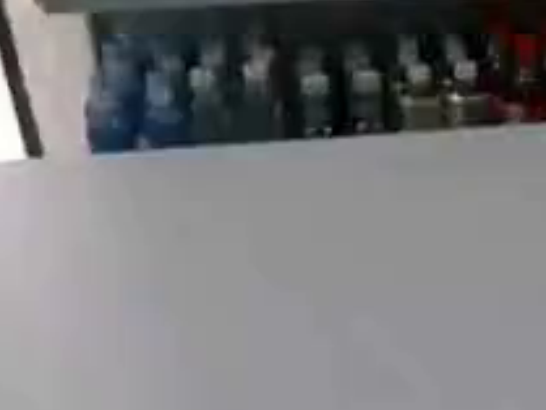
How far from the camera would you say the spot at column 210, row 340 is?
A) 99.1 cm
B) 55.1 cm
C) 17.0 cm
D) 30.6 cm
D) 30.6 cm

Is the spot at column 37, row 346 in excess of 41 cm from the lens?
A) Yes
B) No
B) No

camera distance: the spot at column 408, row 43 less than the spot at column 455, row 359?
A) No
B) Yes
A) No

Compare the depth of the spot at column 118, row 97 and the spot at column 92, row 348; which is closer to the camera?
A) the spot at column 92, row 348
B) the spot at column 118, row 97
A) the spot at column 92, row 348

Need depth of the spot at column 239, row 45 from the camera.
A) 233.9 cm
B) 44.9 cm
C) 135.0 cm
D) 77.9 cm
C) 135.0 cm

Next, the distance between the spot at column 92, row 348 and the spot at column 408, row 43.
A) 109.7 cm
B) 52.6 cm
A) 109.7 cm

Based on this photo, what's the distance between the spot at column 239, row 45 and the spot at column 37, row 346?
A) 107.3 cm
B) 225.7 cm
A) 107.3 cm

